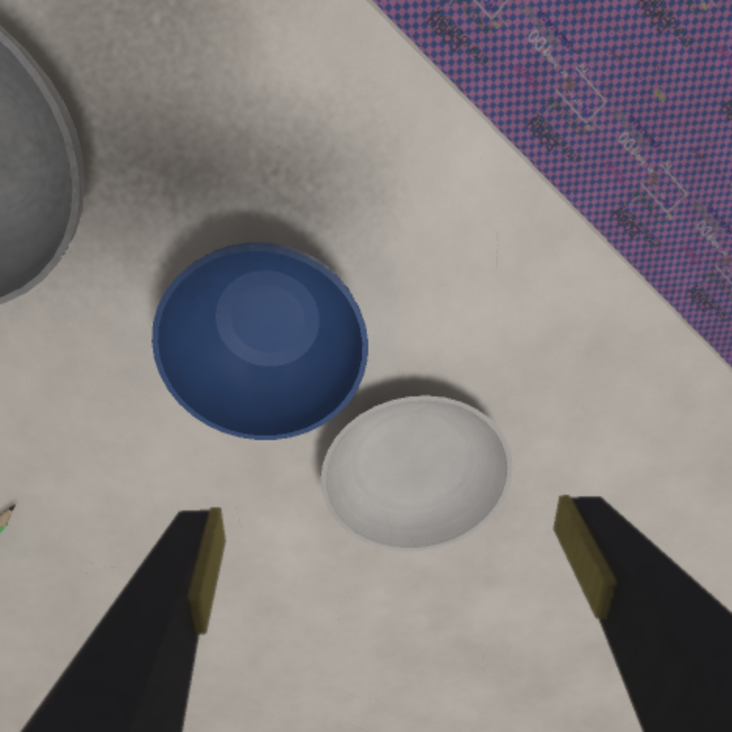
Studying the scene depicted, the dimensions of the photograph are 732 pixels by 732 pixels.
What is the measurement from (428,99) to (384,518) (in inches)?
10.04

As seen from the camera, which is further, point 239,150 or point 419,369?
point 419,369

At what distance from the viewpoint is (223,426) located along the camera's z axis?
32.4 centimetres

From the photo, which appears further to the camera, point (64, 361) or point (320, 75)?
point (64, 361)

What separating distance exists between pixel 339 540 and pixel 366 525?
0.038 meters

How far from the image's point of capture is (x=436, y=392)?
37.4 centimetres

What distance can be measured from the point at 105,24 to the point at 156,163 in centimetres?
6.2

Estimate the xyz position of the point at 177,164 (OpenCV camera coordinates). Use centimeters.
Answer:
(-9.5, -10.2, 30.4)

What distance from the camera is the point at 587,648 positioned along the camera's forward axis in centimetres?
49.0

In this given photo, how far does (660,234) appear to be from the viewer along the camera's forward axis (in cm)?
129.7

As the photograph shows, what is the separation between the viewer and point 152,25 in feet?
0.908

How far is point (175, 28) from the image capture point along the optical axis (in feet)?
0.912

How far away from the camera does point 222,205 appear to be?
315 mm

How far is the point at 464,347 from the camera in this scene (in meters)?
0.361

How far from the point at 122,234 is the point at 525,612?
1.282 feet

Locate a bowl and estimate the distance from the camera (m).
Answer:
(259, 341), 0.346 m

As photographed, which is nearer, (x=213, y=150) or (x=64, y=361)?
(x=213, y=150)

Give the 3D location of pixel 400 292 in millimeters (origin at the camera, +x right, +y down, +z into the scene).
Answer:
(19, -41, 343)
